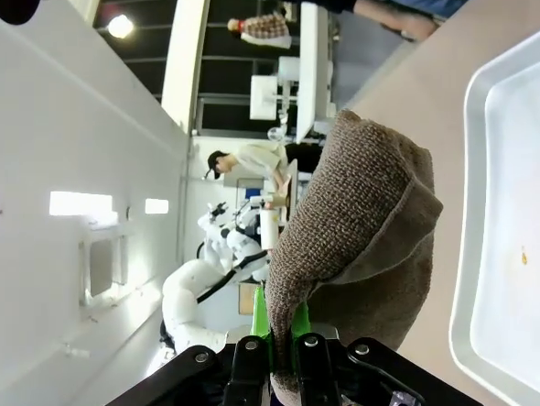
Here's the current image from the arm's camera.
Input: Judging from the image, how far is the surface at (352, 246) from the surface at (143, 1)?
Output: 6663 millimeters
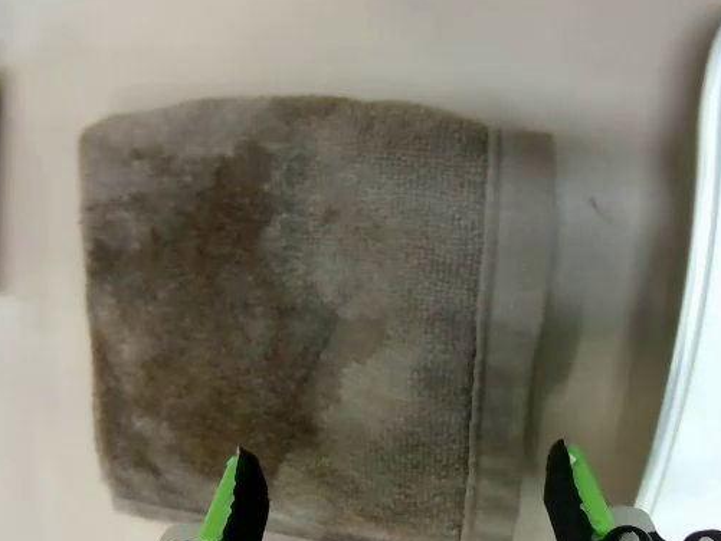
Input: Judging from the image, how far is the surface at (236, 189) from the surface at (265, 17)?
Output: 64 millimeters
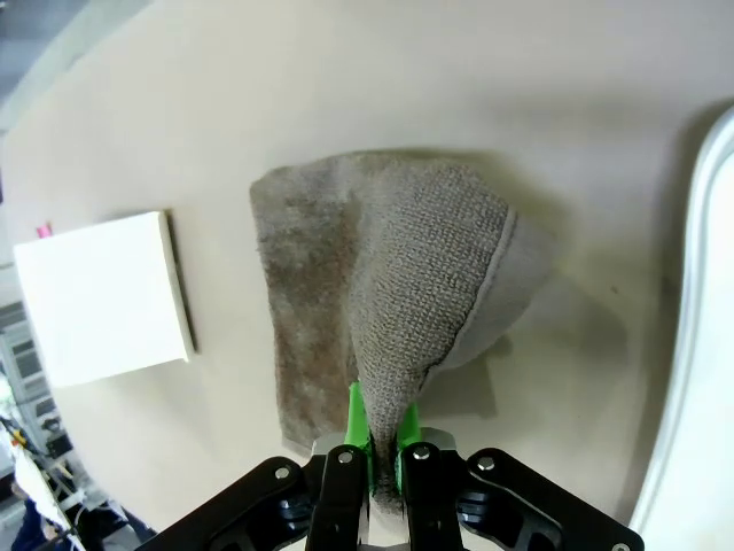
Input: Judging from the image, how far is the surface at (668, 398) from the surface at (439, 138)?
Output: 151 millimeters
